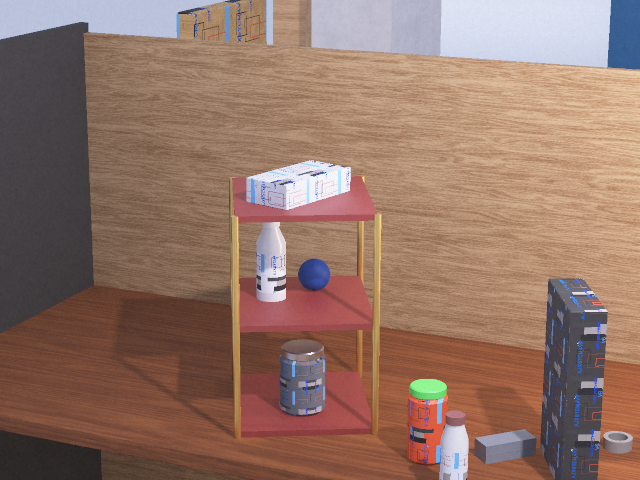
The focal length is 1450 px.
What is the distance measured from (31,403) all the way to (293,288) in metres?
0.51

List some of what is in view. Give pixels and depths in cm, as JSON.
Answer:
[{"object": "jar", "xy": [426, 420], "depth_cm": 230.3}, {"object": "block", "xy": [505, 446], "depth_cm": 234.2}]

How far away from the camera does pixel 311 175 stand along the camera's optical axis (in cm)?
242.3

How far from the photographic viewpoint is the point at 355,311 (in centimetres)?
245.6

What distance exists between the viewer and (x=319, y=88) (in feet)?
9.50

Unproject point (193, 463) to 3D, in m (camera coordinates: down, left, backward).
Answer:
(0.367, 0.208, -2.384)

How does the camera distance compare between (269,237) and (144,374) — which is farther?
(144,374)

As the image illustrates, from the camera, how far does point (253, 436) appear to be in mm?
2436

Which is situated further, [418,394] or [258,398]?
[258,398]

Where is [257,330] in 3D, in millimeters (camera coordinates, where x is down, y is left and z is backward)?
(149, 103, -2385)

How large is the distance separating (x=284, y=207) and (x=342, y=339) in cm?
59.8

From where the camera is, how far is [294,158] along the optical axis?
9.699 ft

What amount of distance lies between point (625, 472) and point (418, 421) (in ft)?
1.11

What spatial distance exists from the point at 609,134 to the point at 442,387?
2.170 feet

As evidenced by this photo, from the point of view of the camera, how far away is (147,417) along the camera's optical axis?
251.6 centimetres

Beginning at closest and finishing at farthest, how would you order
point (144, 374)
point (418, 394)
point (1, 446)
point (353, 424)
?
1. point (418, 394)
2. point (353, 424)
3. point (144, 374)
4. point (1, 446)

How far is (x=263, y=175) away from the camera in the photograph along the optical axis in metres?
2.42

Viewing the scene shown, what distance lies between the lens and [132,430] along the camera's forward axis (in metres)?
2.46
